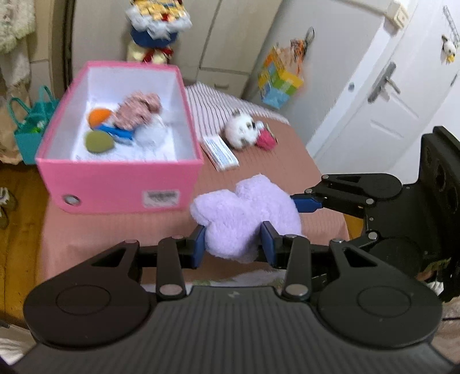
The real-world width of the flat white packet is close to 45mm.
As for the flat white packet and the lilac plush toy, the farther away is the flat white packet.
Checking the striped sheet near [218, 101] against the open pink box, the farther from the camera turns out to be the striped sheet.
